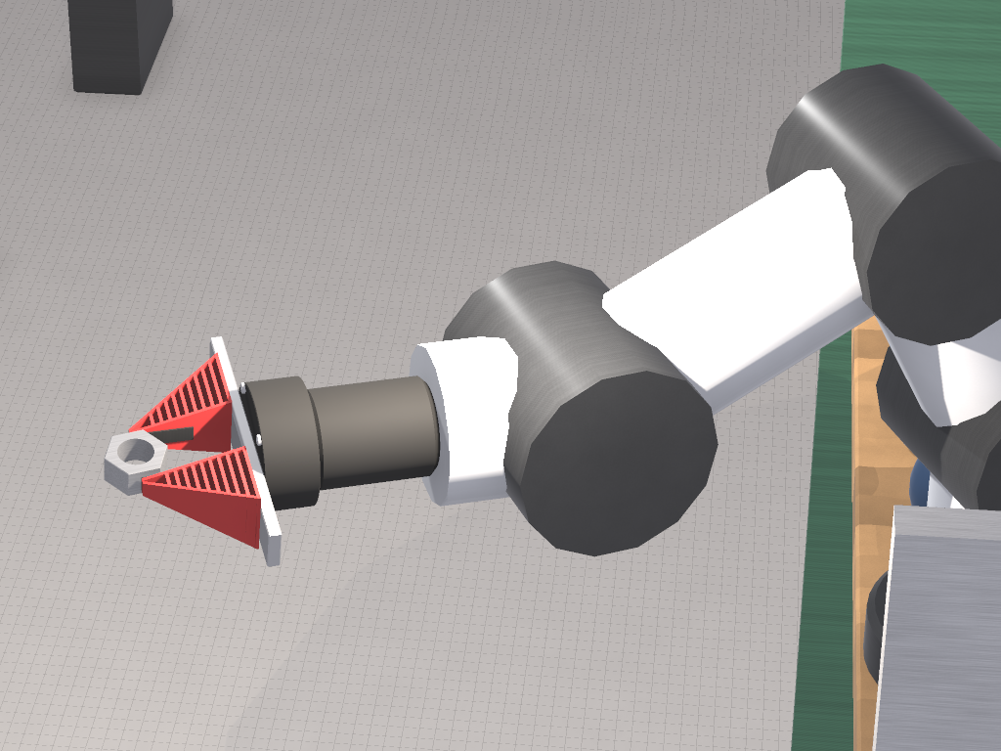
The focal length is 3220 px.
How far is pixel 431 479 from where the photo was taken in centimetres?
148.9

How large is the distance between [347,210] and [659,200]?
38.1 cm

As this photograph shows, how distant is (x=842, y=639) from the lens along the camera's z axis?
253.0cm

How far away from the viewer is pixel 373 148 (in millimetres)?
4048

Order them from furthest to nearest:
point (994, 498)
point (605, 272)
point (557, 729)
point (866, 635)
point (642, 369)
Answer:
1. point (605, 272)
2. point (557, 729)
3. point (866, 635)
4. point (994, 498)
5. point (642, 369)

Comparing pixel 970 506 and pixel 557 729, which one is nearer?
pixel 970 506

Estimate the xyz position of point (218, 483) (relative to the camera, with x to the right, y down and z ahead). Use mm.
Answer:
(-126, 48, 1440)

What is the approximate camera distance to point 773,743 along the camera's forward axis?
3037 mm

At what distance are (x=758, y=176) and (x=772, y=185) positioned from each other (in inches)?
96.04

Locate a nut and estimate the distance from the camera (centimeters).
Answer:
(133, 450), 145.4 centimeters

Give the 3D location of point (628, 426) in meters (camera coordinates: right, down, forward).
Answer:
(0.057, 0.023, 1.447)

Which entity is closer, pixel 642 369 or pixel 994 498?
pixel 642 369

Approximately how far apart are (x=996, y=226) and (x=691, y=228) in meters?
2.382

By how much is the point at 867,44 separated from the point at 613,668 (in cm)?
102.8

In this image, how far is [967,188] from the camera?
1.482m

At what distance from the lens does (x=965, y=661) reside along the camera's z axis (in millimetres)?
1251

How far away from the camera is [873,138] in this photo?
1509mm

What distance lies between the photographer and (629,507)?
147.1cm
